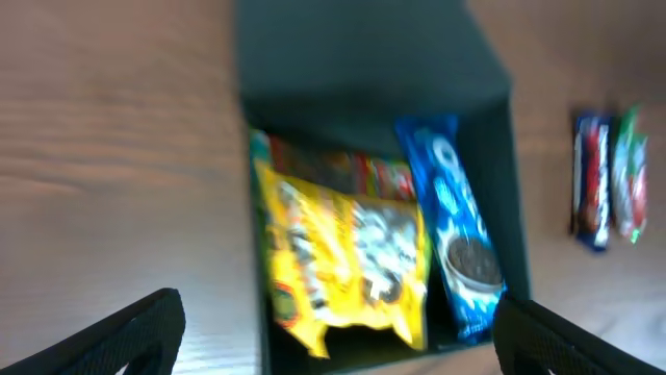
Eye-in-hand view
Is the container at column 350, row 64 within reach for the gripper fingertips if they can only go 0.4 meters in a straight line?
Yes.
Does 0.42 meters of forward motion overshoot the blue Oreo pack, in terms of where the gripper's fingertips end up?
Yes.
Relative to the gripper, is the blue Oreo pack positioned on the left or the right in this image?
right
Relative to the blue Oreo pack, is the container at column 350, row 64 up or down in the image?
up
